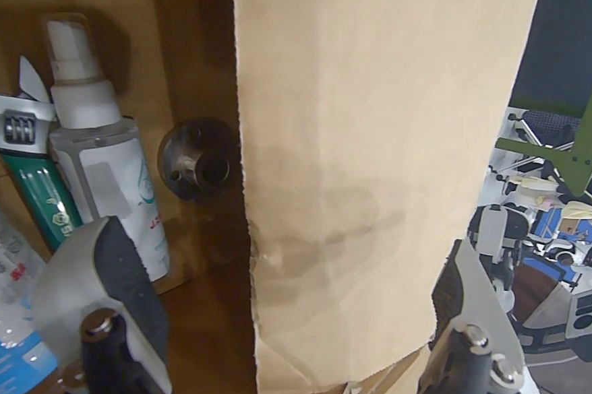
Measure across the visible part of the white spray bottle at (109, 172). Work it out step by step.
Real size: about 13.1 cm
Opposite edges: (47, 36), (157, 278)
Apparent size = sqrt((157 - 47)^2 + (278 - 36)^2) = 266 px
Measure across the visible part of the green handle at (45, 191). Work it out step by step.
Real size: about 2.1 cm
Opposite edges: (25, 202), (63, 183)
Apparent size = sqrt((63 - 25)^2 + (202 - 183)^2) = 42 px
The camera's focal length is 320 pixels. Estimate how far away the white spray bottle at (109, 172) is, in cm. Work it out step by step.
Distance = focal length * real size / apparent size = 320 * 13.1 / 266 = 15.8 cm
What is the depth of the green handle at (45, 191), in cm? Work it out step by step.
Distance = focal length * real size / apparent size = 320 * 2.1 / 42 = 16.0 cm
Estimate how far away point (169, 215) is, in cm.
21.6
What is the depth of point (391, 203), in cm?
13.0
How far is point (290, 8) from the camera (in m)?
0.082
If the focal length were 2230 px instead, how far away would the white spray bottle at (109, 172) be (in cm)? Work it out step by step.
Distance = focal length * real size / apparent size = 2230 * 13.1 / 266 = 109.8 cm
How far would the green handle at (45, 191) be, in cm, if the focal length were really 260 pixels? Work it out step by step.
Distance = focal length * real size / apparent size = 260 * 2.1 / 42 = 13.0 cm
